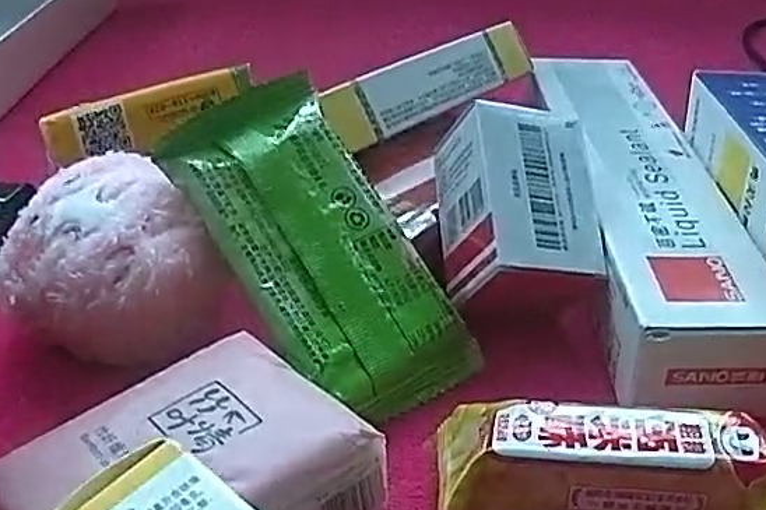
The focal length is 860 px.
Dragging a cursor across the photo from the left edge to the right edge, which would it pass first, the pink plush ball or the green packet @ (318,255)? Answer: The pink plush ball.
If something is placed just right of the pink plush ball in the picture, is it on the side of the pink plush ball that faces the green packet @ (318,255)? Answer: Yes.
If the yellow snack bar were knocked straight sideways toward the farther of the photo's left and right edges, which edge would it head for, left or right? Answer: Left.
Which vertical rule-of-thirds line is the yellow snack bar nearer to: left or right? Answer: Right.
